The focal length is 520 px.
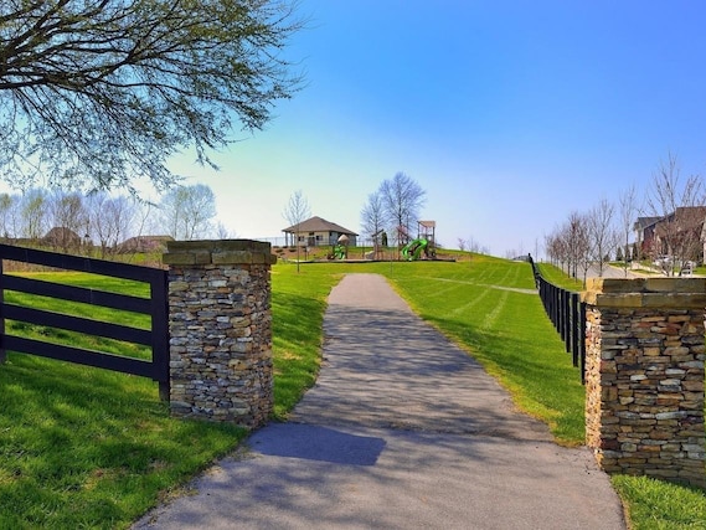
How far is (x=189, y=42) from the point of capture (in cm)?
857

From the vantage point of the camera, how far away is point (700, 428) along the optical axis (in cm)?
443

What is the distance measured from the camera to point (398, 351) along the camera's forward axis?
10088 mm

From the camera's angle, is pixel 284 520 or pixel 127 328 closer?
pixel 284 520

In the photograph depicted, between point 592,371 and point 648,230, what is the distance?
6790 cm

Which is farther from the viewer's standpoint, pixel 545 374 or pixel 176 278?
pixel 545 374

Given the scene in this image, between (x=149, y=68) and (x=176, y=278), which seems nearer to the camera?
(x=176, y=278)

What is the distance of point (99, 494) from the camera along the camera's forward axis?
11.4ft

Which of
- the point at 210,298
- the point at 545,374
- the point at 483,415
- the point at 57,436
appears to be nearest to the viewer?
the point at 57,436

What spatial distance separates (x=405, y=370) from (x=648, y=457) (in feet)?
14.2

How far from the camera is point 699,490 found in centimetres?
433

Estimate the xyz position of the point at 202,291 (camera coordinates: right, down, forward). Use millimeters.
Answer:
(-1483, 258, 5132)

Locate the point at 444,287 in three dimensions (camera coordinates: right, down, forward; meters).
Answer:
(4.86, 1.19, 27.88)

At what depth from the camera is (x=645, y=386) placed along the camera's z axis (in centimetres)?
450

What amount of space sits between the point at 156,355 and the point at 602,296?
169 inches

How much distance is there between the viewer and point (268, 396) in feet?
18.4

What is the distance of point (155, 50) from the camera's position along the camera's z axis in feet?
28.1

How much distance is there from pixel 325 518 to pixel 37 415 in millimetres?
2779

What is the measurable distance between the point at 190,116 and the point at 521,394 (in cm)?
740

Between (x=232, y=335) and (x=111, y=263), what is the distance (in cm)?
158

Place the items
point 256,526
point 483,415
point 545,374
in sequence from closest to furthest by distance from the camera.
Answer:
point 256,526
point 483,415
point 545,374

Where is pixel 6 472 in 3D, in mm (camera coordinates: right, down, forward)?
(-2418, 1448, 3596)

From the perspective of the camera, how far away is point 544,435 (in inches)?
212
